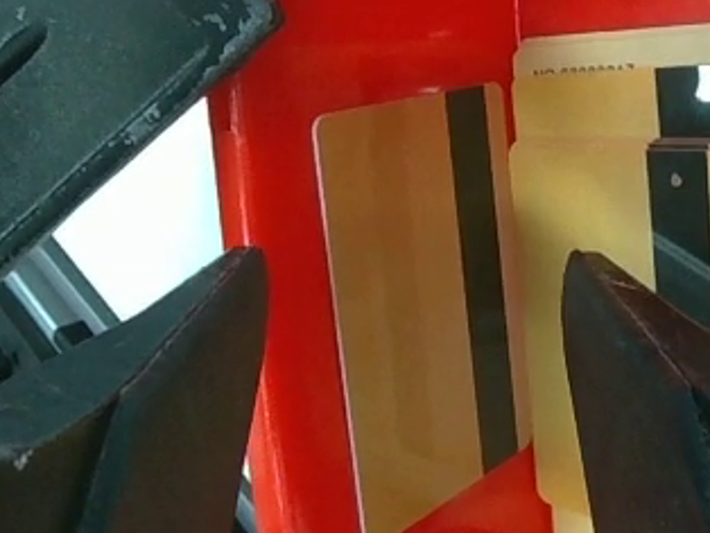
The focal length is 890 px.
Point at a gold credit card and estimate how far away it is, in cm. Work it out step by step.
Pixel: (414, 170)
Edge pixels: (406, 100), (451, 497)
Apparent size = sqrt((451 - 406)^2 + (497 - 100)^2) = 400 px
True size: about 8.5 cm
Depth = focal length * true size / apparent size = 890 * 8.5 / 400 = 18.9 cm
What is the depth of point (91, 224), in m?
0.358
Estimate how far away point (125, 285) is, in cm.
34.6
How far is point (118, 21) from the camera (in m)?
0.137
